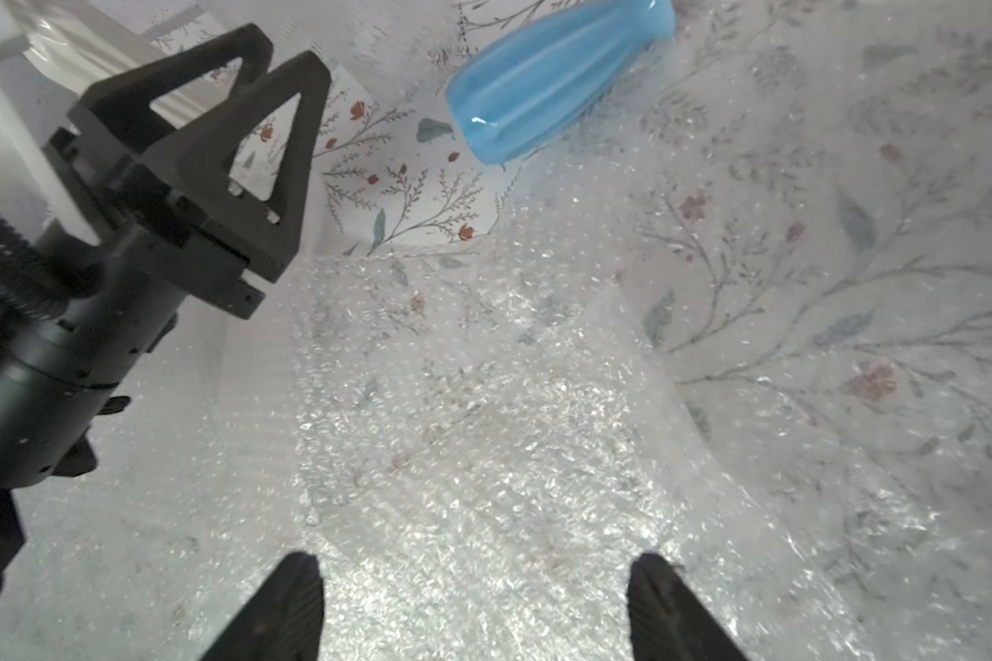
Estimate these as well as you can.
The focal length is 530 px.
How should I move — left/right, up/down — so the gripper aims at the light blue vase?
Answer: right 3.1 cm; up 5.1 cm
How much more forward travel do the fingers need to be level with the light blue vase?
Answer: approx. 24.4 cm
